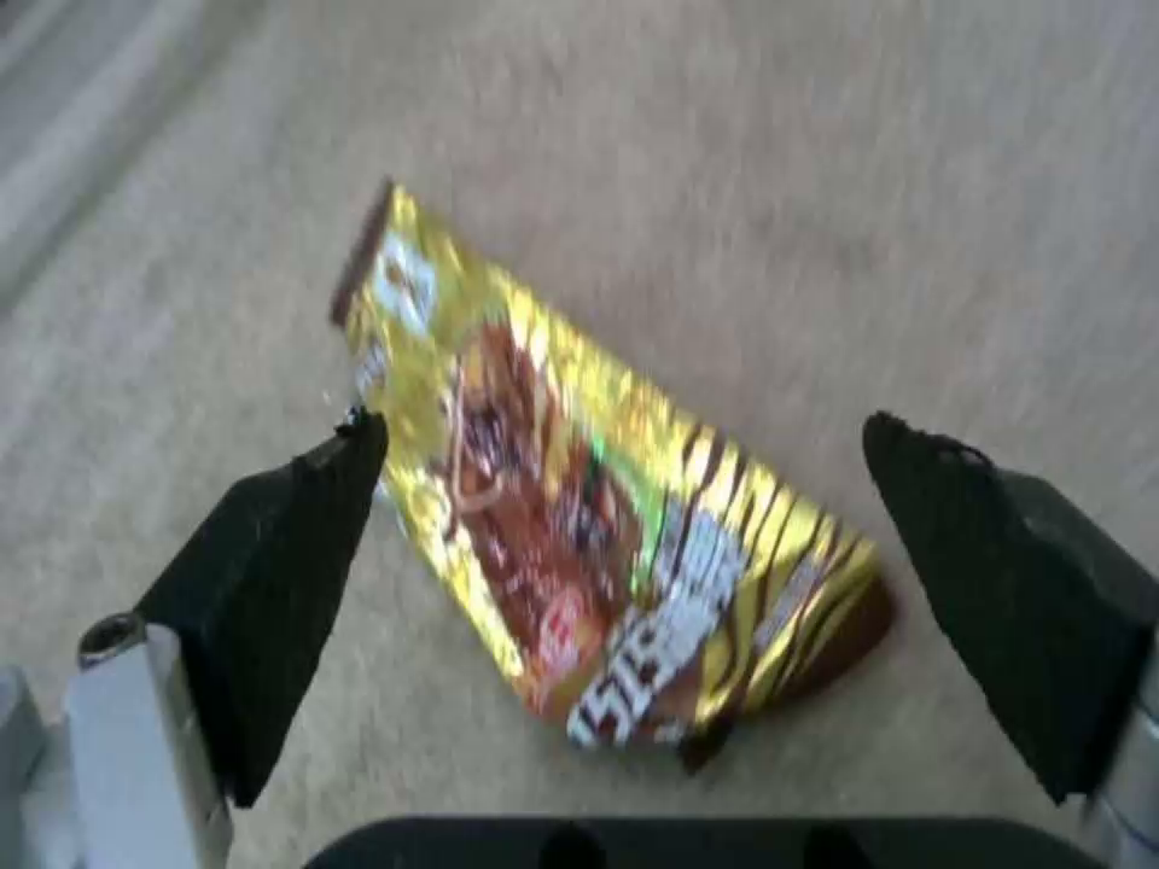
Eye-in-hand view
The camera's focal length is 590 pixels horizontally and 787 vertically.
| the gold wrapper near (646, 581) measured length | 6.7 inches. |
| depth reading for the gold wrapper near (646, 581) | 5.8 inches. |
